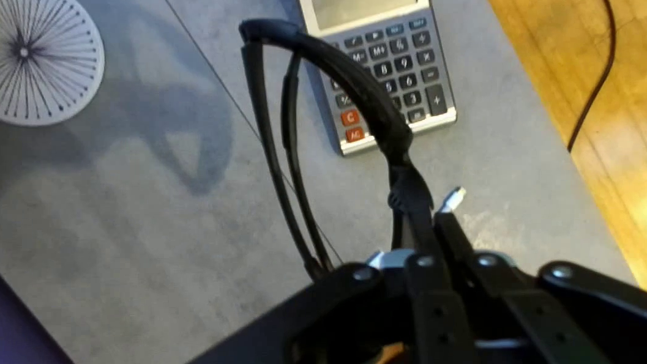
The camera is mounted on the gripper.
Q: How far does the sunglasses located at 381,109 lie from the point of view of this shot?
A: 6.4 inches
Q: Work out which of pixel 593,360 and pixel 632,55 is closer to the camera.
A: Pixel 593,360
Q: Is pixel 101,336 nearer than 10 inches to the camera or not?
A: No
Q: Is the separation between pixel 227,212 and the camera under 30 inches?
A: Yes
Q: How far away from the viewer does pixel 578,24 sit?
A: 46.4 inches
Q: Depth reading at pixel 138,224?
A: 14.3 inches
